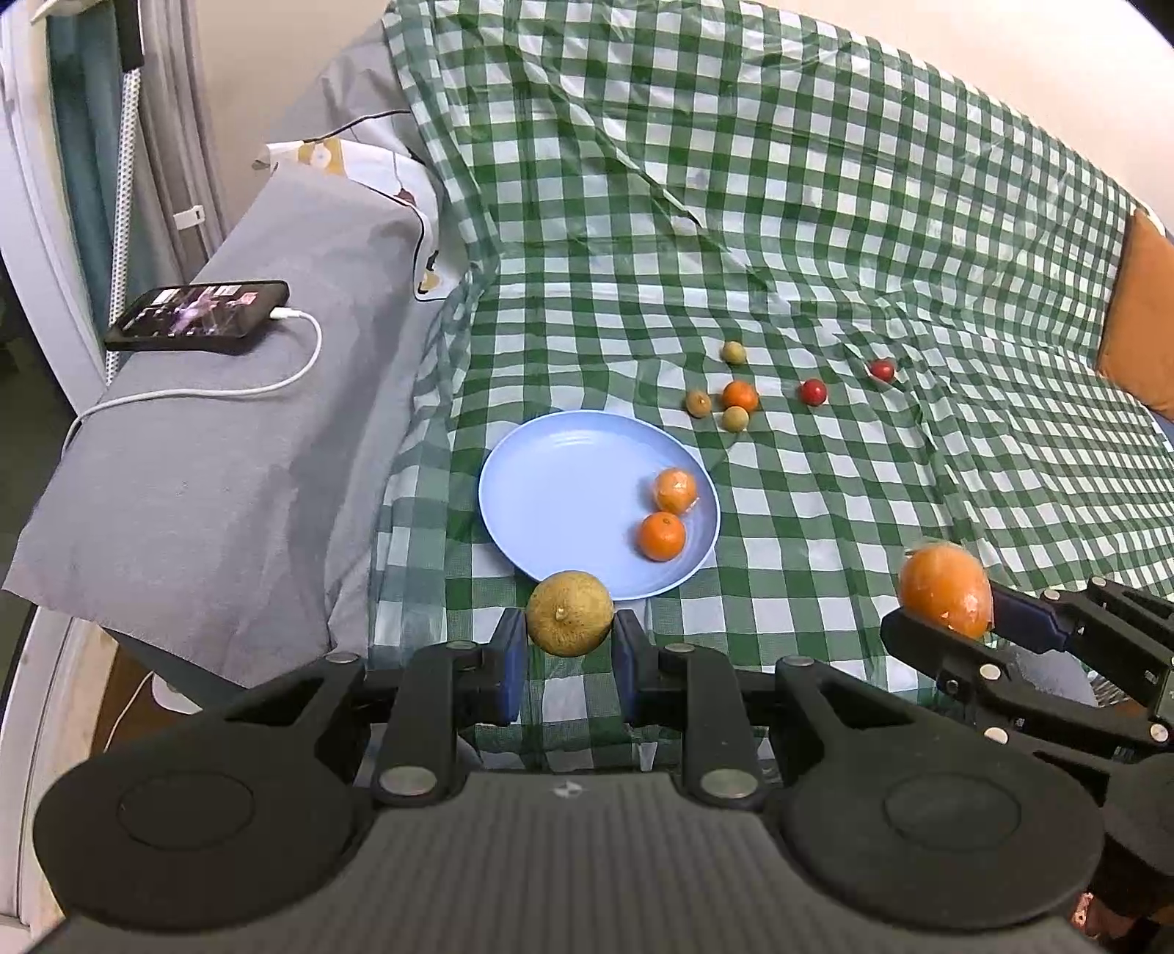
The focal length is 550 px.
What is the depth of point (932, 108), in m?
0.555
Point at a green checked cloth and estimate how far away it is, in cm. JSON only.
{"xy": [666, 180], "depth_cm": 66.4}
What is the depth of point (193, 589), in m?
0.235
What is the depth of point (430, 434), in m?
0.452
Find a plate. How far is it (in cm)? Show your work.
Pixel: (564, 492)
Opposite edges: (482, 472), (717, 534)
Size in pixels = sqrt((717 - 482)^2 + (534 - 472)^2) = 243 px
True size ≈ 19.8 cm
Depth = focal length * true size / size in pixels = 550 * 19.8 / 243 = 44.8 cm
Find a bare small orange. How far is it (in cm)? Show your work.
Pixel: (662, 531)
Opposite edges: (661, 511), (661, 561)
Size in pixels = 561 - 511 = 50 px
True size ≈ 3.8 cm
Depth = focal length * true size / size in pixels = 550 * 3.8 / 50 = 41.8 cm
